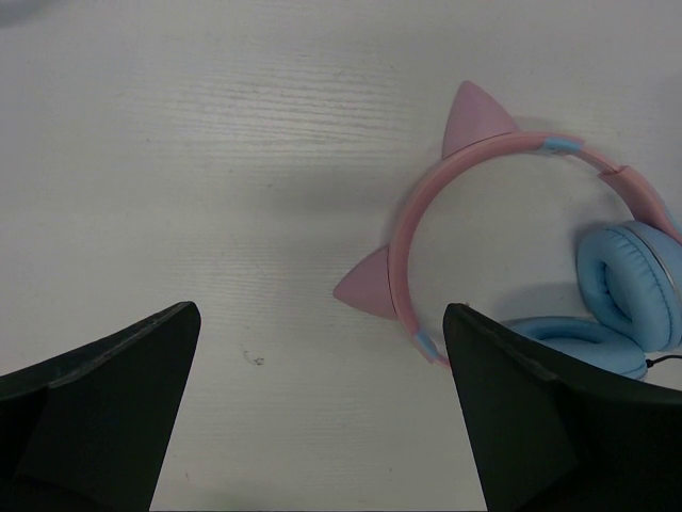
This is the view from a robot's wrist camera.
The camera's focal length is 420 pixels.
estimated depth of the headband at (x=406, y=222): 29.0 centimeters
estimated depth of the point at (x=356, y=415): 32.9 centimeters
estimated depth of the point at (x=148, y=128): 27.1 centimeters
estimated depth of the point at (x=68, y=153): 27.2 centimeters
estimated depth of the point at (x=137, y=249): 29.0 centimeters
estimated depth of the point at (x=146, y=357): 11.0 centimeters
